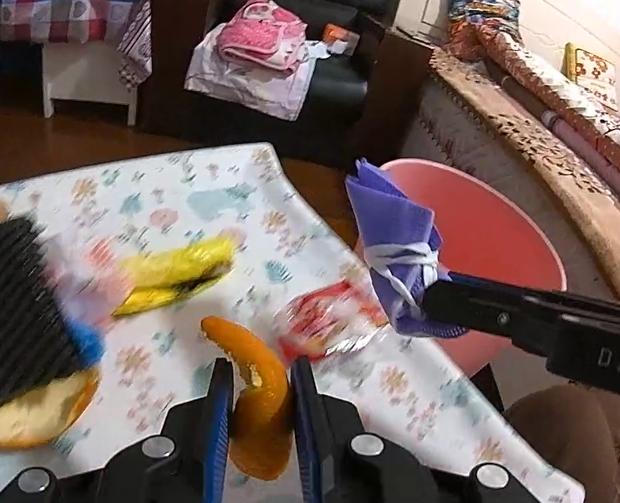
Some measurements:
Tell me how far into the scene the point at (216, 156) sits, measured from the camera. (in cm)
37.8 cm.
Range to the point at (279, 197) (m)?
0.362 m.
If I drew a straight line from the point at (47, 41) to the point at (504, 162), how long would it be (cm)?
141.2 cm.
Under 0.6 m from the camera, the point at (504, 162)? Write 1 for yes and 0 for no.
0
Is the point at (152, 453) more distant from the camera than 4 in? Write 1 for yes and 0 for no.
0
